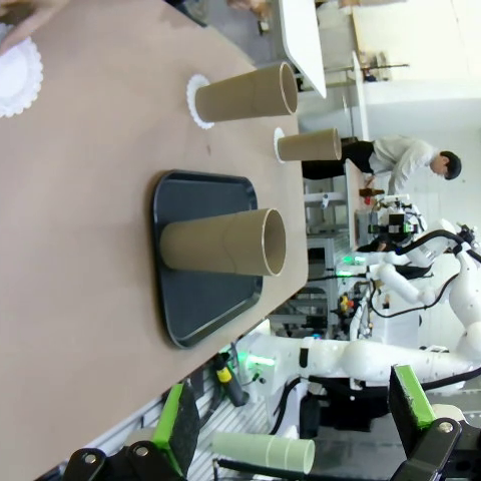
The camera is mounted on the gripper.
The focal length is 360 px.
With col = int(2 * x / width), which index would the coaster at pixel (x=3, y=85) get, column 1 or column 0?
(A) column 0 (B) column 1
A
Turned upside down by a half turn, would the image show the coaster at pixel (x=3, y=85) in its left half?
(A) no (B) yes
A
